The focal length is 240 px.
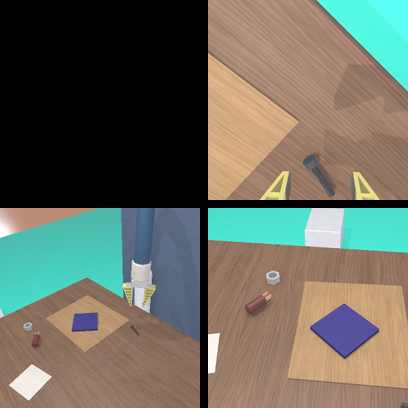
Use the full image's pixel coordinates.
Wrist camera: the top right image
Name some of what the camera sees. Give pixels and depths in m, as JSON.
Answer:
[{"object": "bolt", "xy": [312, 165], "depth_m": 0.245}]

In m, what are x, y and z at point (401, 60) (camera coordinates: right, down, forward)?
(0.446, -0.187, 1.110)

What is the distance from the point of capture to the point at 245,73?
0.229 m

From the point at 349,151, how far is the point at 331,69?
3.53 inches

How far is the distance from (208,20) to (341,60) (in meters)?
0.120

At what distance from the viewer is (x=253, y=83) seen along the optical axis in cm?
23.2

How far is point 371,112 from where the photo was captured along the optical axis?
22.8cm

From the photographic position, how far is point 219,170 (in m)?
0.278

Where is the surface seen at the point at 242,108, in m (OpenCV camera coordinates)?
(-0.064, 0.008, 0.242)

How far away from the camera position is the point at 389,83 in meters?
0.214

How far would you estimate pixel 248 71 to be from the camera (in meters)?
0.227

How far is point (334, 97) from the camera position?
22.7 centimetres

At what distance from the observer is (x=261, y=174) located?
27.7 cm
